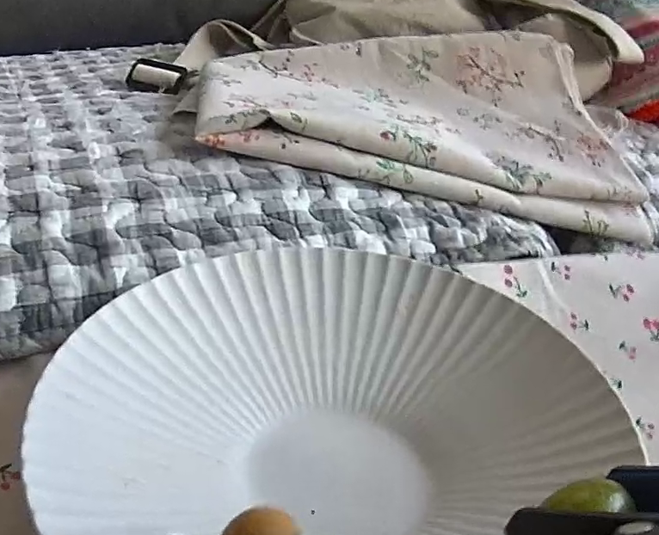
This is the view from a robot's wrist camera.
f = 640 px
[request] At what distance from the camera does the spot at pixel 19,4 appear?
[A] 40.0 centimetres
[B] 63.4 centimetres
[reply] B
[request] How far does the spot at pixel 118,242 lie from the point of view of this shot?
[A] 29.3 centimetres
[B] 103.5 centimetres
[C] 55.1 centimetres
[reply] A
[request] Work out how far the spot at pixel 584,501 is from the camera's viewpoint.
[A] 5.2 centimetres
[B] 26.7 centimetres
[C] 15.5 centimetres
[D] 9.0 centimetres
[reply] C
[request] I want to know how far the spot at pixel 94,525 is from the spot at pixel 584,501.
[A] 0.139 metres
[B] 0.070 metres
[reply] A
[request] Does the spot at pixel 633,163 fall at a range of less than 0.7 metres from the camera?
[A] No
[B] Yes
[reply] B
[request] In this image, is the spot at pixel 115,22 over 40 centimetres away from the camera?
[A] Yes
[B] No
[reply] A
